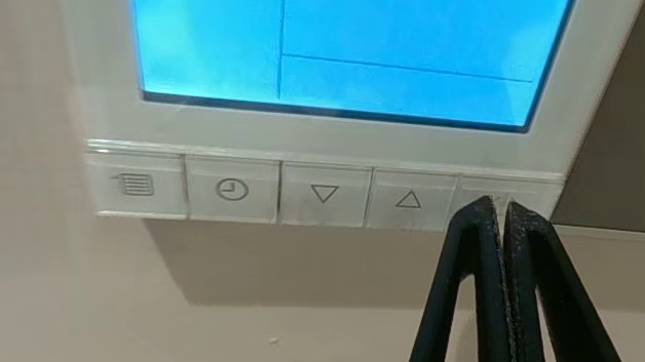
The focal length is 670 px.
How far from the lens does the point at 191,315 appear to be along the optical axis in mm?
175

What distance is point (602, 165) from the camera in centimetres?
12.7

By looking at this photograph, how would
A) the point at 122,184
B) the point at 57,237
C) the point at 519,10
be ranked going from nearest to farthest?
the point at 519,10 → the point at 122,184 → the point at 57,237

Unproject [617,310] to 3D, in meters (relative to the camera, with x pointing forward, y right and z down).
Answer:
(0.176, 0.083, 0.036)

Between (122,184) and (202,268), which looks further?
(202,268)

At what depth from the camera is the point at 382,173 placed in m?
0.126

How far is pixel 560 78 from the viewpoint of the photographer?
0.369 feet

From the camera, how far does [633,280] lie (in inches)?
6.65

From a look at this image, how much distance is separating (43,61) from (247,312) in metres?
0.076

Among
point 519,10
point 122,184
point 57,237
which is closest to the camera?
point 519,10

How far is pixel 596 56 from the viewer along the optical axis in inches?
4.32

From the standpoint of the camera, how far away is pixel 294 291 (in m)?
0.170

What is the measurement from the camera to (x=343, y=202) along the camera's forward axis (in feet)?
0.424

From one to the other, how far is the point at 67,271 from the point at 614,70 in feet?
0.419

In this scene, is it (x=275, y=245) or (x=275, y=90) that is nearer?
(x=275, y=90)

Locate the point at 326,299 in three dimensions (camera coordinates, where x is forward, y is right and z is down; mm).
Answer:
(172, 1, 31)

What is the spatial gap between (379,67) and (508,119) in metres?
0.026

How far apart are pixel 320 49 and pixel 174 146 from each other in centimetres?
3.1

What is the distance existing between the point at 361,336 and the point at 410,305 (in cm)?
1.8

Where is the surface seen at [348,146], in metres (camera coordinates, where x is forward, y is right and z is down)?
(0.122, 0.005, -0.006)

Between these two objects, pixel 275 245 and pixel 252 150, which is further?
pixel 275 245

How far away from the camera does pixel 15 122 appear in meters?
0.140
